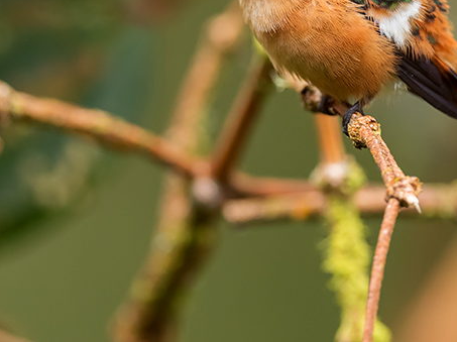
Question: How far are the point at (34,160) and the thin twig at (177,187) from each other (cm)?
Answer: The segment joining the point at (34,160) and the thin twig at (177,187) has a length of 4.2 cm.

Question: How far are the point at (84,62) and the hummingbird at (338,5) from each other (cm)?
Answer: The segment joining the point at (84,62) and the hummingbird at (338,5) has a length of 16.7 cm.

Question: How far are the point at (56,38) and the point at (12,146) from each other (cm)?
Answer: The segment joining the point at (56,38) and the point at (12,146) has a length of 4.2 cm.

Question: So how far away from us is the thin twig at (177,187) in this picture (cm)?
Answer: In camera coordinates, the thin twig at (177,187) has a depth of 31.4 cm.

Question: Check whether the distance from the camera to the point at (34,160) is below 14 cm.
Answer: nope

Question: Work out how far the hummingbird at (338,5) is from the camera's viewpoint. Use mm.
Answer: In this image, the depth of the hummingbird at (338,5) is roughly 210 mm.

